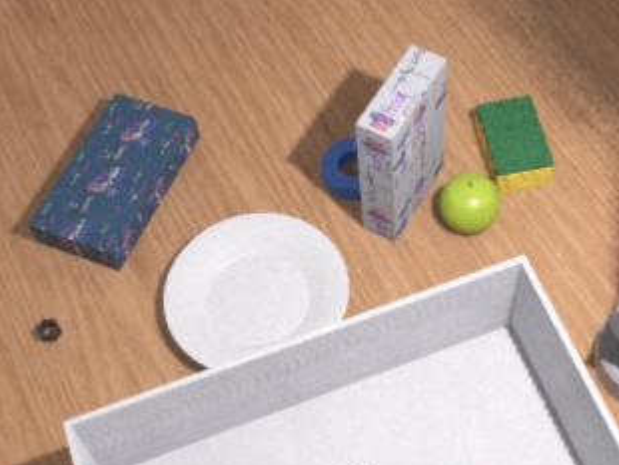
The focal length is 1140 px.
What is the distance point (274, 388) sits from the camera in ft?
3.239

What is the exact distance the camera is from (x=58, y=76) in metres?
1.261

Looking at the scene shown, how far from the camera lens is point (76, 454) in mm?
900

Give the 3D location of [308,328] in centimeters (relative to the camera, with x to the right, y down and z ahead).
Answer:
(0.0, 8.9, 106.3)

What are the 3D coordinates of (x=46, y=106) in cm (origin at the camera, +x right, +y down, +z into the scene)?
(-28.0, -13.5, 124.0)

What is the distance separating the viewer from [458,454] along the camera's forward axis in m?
0.994

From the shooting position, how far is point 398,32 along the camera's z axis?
49.48 inches

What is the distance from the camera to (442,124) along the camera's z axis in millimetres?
1086

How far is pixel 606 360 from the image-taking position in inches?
39.12

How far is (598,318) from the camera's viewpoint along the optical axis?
3.456 feet

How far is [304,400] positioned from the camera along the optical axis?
1029mm
